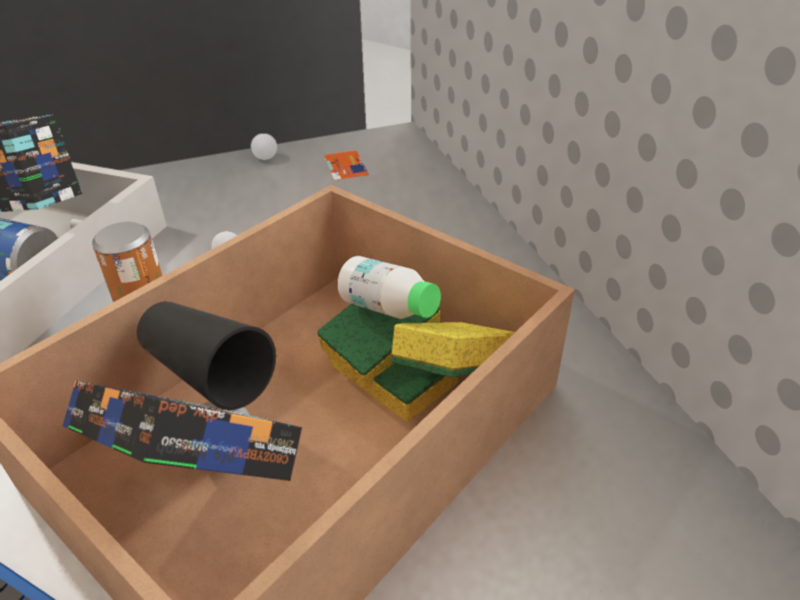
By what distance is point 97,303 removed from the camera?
0.765m

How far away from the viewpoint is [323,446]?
594 mm

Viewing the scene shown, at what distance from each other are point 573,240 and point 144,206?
0.534m

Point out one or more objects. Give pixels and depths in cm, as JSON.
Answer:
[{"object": "card", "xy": [346, 165], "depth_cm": 102.3}, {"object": "cup", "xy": [196, 346], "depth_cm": 50.5}]

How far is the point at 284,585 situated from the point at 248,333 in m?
0.221

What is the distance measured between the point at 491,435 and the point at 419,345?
9.8cm

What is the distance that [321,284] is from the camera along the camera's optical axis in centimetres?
77.3

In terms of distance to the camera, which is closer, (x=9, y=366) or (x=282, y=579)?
(x=282, y=579)

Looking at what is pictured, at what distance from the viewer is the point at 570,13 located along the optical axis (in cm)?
65.2

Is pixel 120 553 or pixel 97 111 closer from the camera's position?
pixel 120 553

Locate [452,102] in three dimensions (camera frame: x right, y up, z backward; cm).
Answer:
(7.7, 29.1, -97.3)

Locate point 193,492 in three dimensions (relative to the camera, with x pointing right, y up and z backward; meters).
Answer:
(-0.174, -0.163, -0.558)

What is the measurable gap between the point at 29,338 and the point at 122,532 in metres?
0.290

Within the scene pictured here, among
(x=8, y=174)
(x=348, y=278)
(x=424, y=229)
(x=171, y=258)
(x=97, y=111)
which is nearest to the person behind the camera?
(x=348, y=278)

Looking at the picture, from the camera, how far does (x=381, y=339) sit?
2.029 feet

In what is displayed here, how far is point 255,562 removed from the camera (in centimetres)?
50.7

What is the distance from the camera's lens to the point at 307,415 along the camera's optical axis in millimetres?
623

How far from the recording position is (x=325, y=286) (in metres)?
0.779
